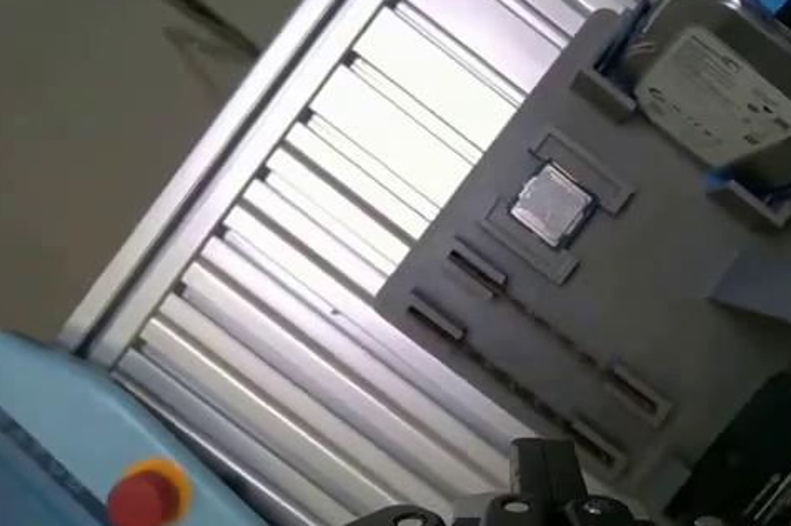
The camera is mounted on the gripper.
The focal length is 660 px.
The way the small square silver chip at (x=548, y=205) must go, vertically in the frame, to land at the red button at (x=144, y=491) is down.
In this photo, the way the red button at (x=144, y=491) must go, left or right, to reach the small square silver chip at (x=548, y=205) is right.
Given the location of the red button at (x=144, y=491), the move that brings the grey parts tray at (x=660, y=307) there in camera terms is 26.1 cm to the left, 8.9 cm down and 4.1 cm back.
